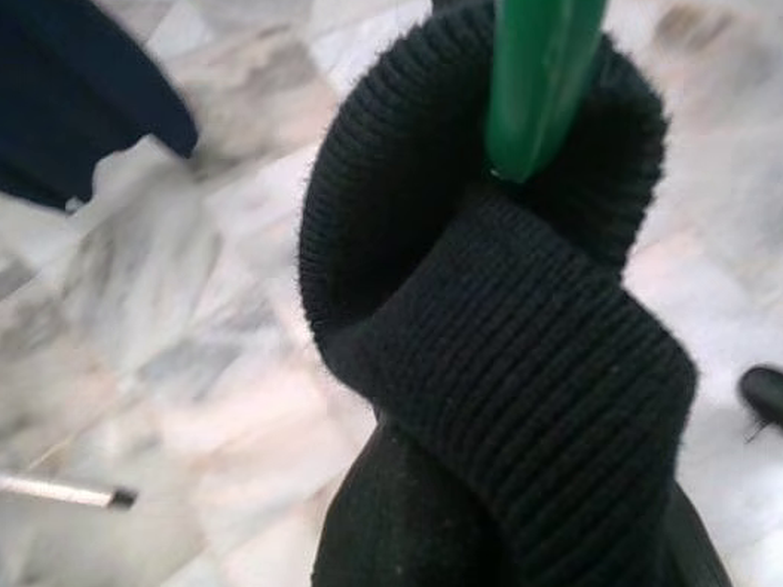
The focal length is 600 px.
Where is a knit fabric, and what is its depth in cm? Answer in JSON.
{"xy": [467, 303], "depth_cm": 5.9}
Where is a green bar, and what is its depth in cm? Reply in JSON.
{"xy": [550, 9], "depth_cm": 5.9}
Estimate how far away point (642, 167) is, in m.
0.06
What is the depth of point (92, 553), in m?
0.85
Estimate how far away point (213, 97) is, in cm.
102.7
